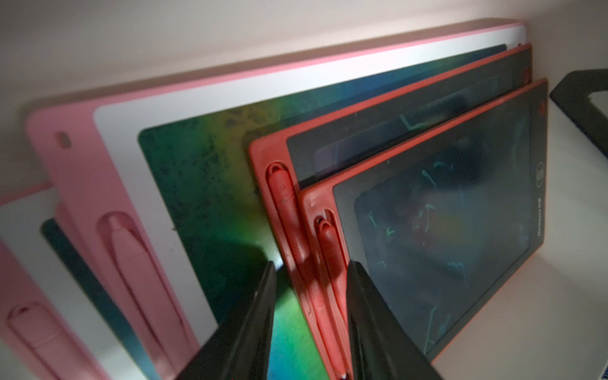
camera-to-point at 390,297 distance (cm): 12.3
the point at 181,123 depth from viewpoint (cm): 7.8
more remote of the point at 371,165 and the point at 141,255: point at 371,165
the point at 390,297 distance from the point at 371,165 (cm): 7.4
